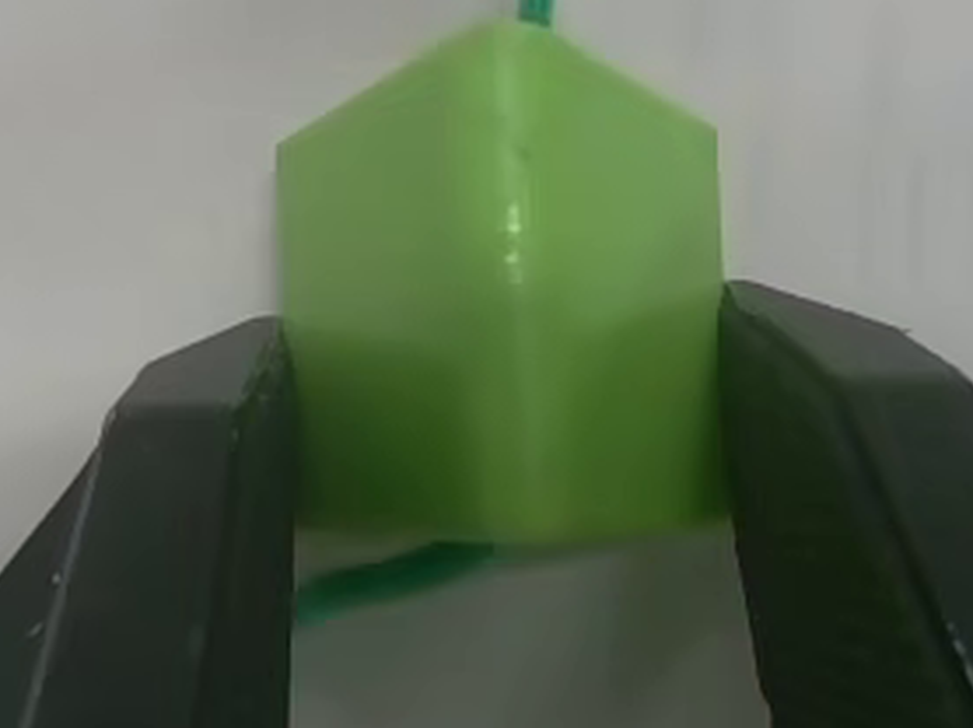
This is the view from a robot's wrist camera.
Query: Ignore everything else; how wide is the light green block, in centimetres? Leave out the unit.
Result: 3.0
